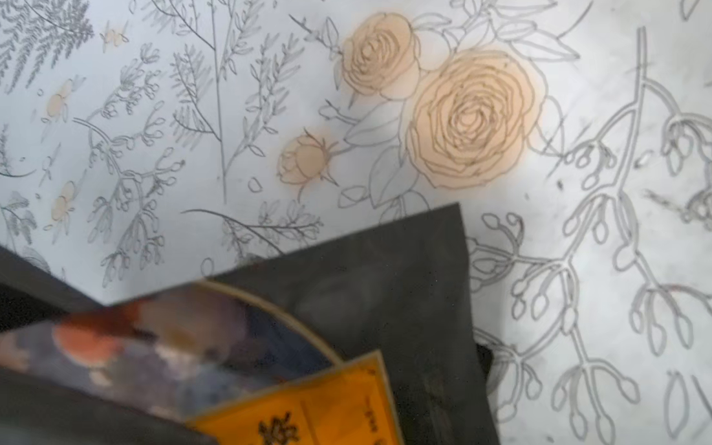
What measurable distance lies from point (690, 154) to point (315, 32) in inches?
4.87

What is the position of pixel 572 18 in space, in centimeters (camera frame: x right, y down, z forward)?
(5.7, -4.9, 10.8)

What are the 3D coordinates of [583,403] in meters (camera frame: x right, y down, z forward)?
(0.048, 0.036, 0.083)

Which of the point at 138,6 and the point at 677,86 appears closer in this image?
the point at 677,86

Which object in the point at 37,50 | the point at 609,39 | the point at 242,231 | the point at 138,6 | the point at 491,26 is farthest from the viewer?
the point at 37,50

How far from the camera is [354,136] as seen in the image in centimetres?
13.8

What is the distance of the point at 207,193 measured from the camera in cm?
16.9

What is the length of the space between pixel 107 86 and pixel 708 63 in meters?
0.24

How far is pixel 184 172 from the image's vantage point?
18.0cm

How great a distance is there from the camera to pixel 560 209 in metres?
0.10

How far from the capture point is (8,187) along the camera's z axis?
0.827 ft

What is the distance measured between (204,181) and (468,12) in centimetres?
10.7

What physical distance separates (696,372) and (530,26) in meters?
0.09

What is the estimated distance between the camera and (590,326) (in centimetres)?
8.6

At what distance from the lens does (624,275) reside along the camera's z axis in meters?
0.09

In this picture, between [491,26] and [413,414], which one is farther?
[491,26]

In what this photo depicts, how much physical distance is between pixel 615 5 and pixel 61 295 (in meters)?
0.14

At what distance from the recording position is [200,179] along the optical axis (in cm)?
17.3

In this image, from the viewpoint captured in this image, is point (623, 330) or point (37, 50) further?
point (37, 50)

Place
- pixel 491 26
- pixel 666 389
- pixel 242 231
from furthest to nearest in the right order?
pixel 242 231 → pixel 491 26 → pixel 666 389

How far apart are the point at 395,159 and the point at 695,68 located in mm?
77

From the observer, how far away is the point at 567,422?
0.08 m

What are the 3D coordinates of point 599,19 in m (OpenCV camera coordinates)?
(0.062, -0.048, 0.104)
